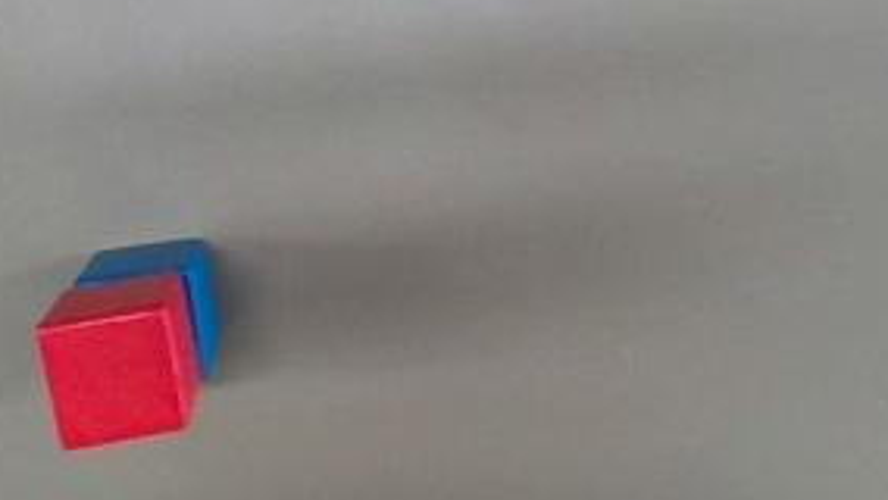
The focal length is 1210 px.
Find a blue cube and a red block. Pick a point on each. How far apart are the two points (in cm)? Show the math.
Blue cube: pixel (157, 257), depth ≈ 50.8 cm
Red block: pixel (117, 342), depth ≈ 43.7 cm
Offset across the image ≈ 2.2 cm
Depth offset = 50.8 - 43.7 = 7.1 cm
Distance = √(offset across the image² + depth offset²) = √(2.2² + 7.1²) = 7.4 cm
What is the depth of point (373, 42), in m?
0.522
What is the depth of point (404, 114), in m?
0.526
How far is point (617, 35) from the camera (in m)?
0.522
